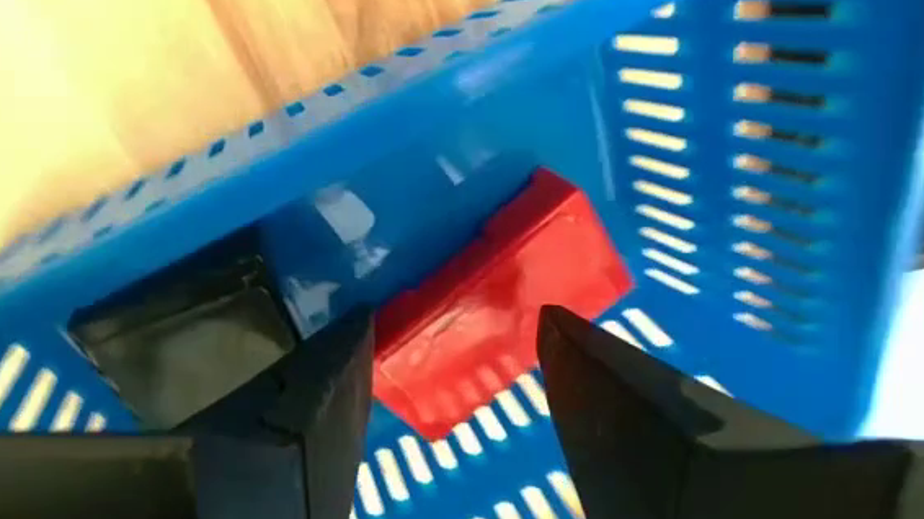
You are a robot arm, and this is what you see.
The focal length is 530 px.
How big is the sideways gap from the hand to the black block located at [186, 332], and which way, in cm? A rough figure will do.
Around 5 cm to the left.
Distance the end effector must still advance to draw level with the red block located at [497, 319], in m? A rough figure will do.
The red block located at [497, 319]: 0.01 m.
